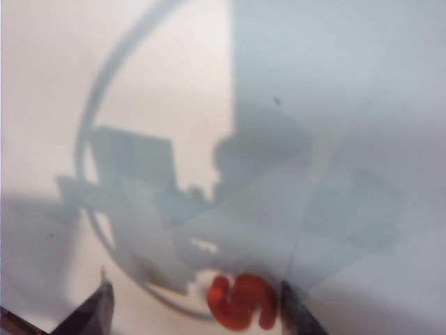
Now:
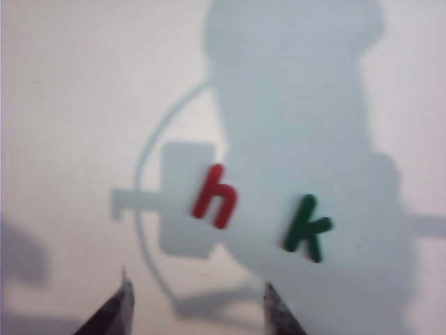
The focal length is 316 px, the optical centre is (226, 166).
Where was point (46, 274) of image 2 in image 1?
out of view
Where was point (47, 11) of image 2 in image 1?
out of view
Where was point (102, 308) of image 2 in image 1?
on the gripper
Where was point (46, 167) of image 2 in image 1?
out of view
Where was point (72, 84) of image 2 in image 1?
out of view
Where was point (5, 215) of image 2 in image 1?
out of view
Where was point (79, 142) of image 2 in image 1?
out of view
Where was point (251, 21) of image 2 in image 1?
out of view
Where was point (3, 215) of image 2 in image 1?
out of view
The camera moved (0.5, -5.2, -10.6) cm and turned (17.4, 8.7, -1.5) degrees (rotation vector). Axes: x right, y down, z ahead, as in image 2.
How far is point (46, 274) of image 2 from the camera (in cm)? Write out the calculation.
Same point in image 1: out of view, so can't triangulate
Estimated depth ≈ 20.3 cm
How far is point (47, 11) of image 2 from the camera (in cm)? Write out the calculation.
Same point in image 1: out of view, so can't triangulate
Estimated depth ≈ 17.6 cm
